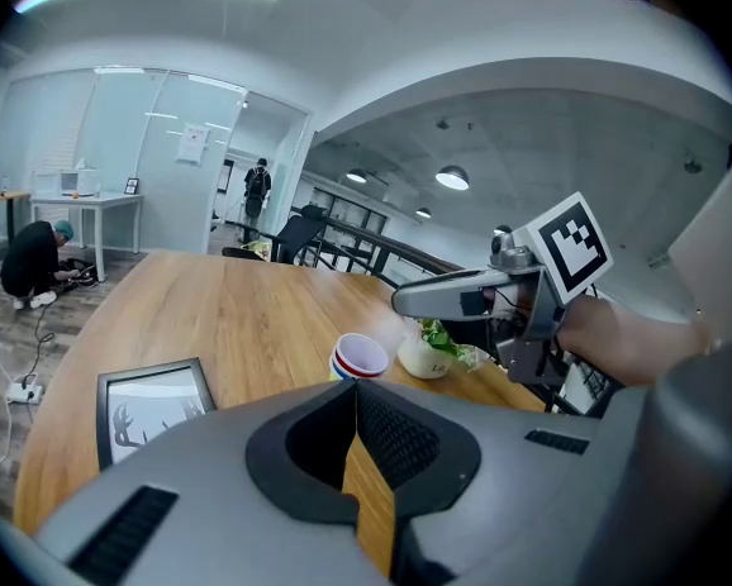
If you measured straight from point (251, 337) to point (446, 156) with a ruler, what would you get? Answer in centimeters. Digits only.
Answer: 477
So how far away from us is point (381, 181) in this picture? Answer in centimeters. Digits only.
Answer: 501
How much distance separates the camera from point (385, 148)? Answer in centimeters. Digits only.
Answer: 403
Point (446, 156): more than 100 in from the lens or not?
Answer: yep
